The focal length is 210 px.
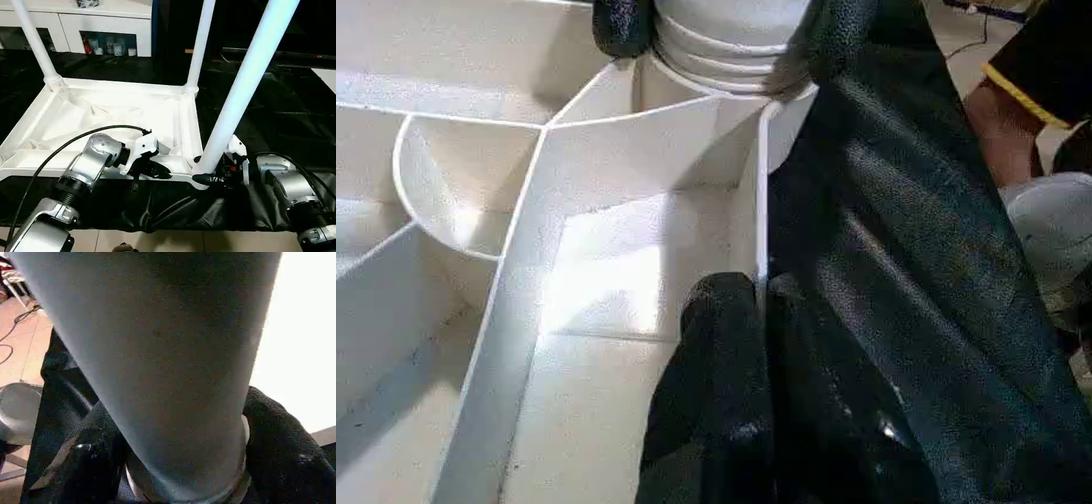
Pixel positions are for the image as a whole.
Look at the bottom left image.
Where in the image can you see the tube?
[157, 346]

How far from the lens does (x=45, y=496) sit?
5.4 cm
